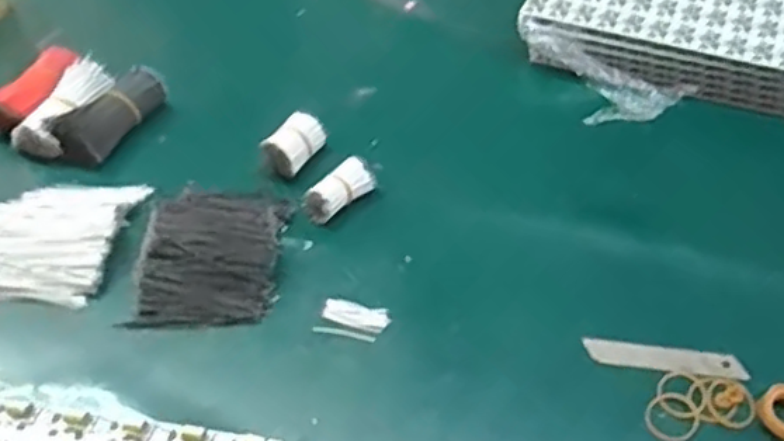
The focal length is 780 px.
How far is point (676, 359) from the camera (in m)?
0.49
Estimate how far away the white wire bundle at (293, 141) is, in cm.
62.0
